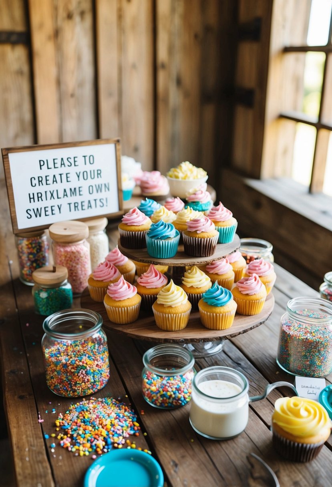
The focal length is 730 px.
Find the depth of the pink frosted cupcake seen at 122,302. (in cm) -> About 113.3 cm.
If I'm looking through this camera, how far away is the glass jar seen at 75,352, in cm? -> About 109.0 cm.
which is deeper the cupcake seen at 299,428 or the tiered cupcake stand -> The tiered cupcake stand.
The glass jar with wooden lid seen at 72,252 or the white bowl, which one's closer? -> The glass jar with wooden lid.
